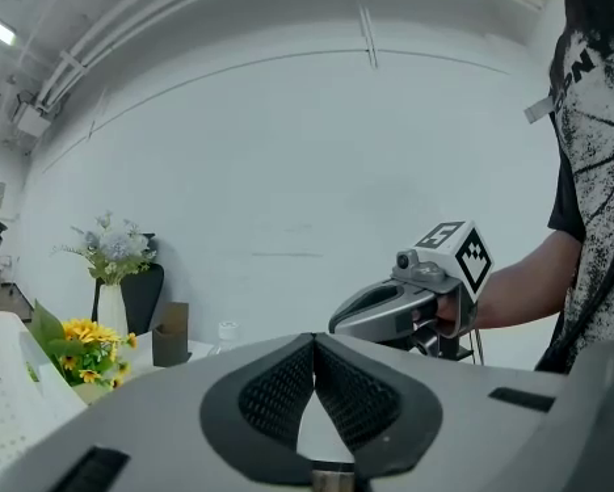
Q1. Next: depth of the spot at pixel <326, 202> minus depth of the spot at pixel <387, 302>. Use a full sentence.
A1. The spot at pixel <326, 202> sits deeper in the scene than the spot at pixel <387, 302>, by 0.594 metres.

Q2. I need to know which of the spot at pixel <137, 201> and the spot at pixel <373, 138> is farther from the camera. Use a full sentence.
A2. From the camera's viewpoint, the farther of the spot at pixel <137, 201> and the spot at pixel <373, 138> is the spot at pixel <137, 201>.

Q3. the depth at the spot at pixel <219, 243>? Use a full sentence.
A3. The depth of the spot at pixel <219, 243> is 0.856 metres.

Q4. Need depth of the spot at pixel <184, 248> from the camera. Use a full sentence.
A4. From where the picture was taken, the spot at pixel <184, 248> is about 0.890 metres away.

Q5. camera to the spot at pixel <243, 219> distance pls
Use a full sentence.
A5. The distance between the lens and the spot at pixel <243, 219> is 0.842 metres.

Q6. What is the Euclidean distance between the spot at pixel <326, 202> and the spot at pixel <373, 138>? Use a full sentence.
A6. The distance from the spot at pixel <326, 202> to the spot at pixel <373, 138> is 0.358 metres.

